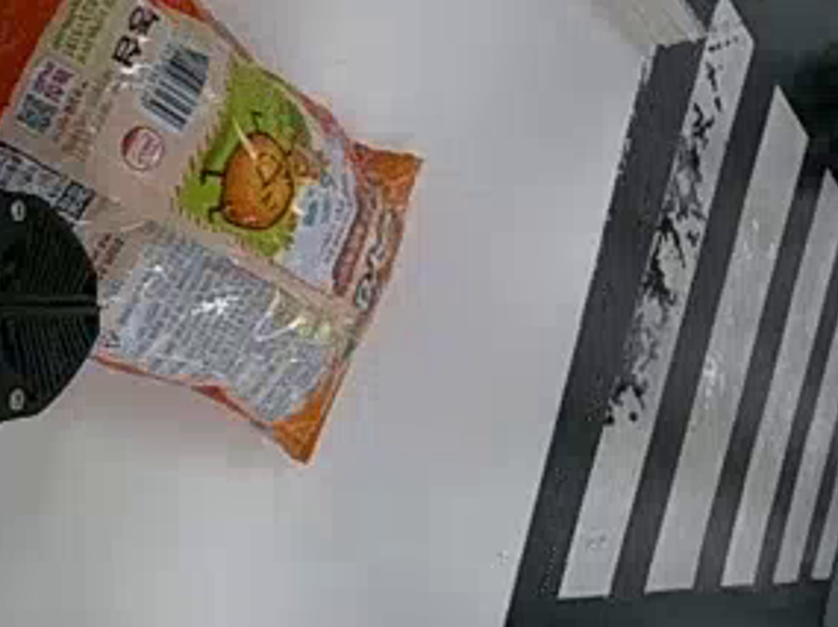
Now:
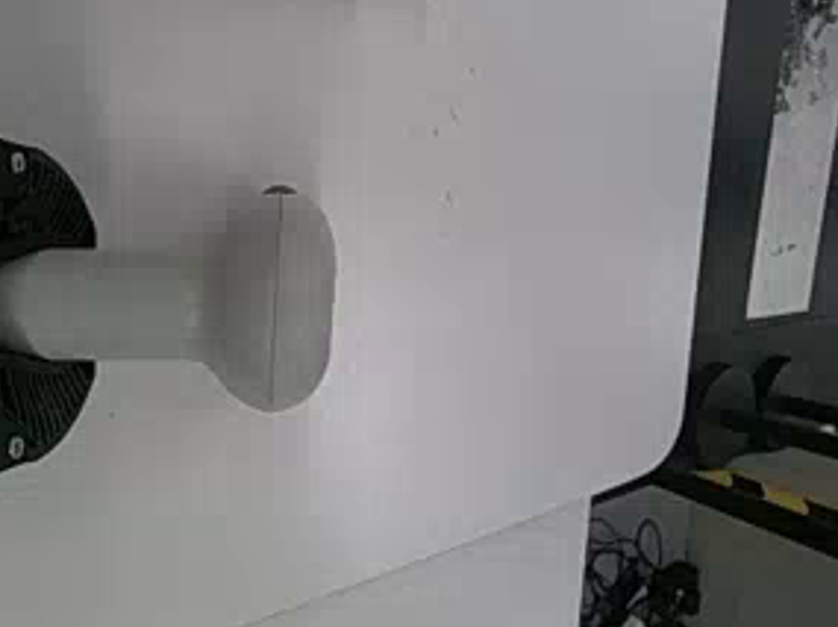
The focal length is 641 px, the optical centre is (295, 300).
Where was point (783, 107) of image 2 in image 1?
[610, 421]
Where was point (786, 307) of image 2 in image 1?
[592, 590]
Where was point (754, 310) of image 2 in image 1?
[566, 590]
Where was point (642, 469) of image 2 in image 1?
out of view
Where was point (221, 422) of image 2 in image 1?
out of view
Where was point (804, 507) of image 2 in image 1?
out of view
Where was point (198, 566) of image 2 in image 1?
out of view
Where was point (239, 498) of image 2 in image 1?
out of view
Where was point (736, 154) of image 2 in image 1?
[569, 456]
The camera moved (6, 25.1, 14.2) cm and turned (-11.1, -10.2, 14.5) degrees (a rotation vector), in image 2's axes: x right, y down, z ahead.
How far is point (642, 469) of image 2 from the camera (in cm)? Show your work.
In image 1: out of view, so can't triangulate
Estimated depth: about 40.8 cm
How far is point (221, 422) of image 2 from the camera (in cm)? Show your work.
In image 1: out of view, so can't triangulate
Estimated depth: about 25.1 cm
